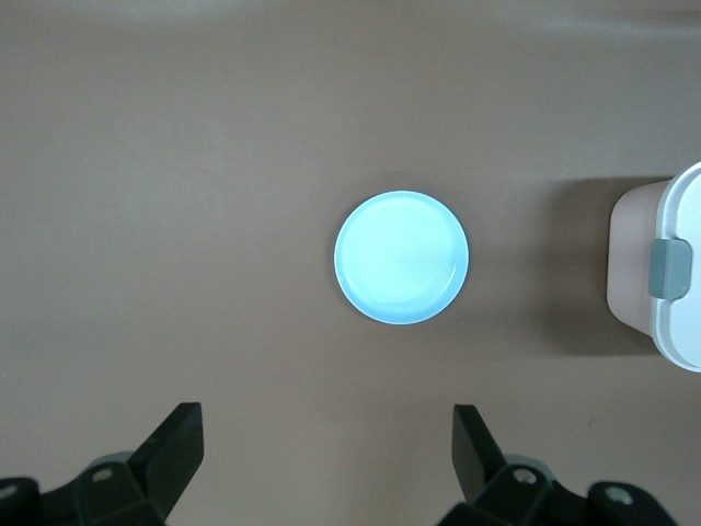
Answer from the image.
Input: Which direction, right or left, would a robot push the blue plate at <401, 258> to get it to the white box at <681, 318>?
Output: Right
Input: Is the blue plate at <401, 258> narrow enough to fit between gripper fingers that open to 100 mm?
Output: No
